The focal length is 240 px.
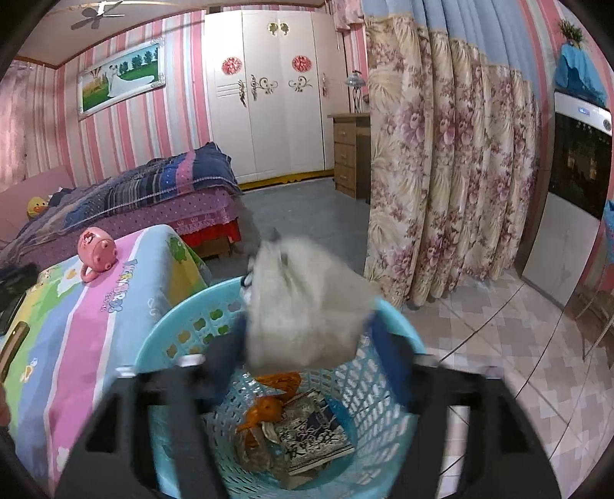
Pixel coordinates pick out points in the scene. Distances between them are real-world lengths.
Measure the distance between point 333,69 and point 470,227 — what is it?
248.6 centimetres

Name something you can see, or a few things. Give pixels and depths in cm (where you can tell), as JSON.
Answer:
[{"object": "blurred white crumpled wad", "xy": [307, 307], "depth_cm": 10.2}, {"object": "printed packet", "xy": [313, 434], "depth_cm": 24.6}, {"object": "floral curtain", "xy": [441, 173], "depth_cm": 54.5}, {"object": "light blue mesh basket", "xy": [184, 330]}]

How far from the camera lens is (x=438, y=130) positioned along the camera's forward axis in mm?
492

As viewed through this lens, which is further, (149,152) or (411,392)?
(149,152)

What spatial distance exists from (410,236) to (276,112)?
2.192 metres

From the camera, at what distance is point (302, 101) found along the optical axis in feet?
7.185

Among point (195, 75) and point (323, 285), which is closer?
point (323, 285)

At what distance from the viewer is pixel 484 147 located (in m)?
0.532

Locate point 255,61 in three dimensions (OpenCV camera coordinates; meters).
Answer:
(-0.541, -1.953, 1.799)

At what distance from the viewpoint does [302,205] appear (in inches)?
75.74

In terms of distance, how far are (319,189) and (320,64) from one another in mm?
1500

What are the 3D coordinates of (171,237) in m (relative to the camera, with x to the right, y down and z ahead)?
(-0.296, -0.031, 0.454)

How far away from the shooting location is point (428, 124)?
0.461m

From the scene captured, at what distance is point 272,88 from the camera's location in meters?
2.010

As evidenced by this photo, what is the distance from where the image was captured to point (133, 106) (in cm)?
188.8

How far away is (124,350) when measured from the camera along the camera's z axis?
0.183 metres

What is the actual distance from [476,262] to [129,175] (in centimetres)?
211.7

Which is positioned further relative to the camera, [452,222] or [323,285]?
[452,222]
